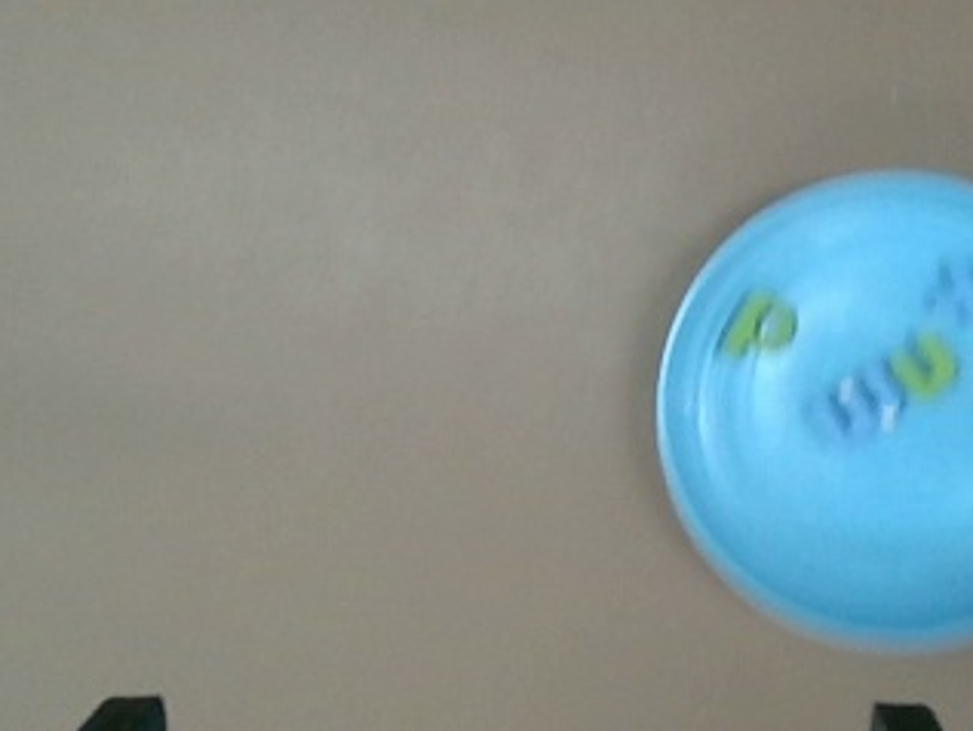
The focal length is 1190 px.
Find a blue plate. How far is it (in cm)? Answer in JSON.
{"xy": [900, 370], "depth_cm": 52.5}
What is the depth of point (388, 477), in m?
0.571
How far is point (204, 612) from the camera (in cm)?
58.7
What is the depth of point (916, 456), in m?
0.528
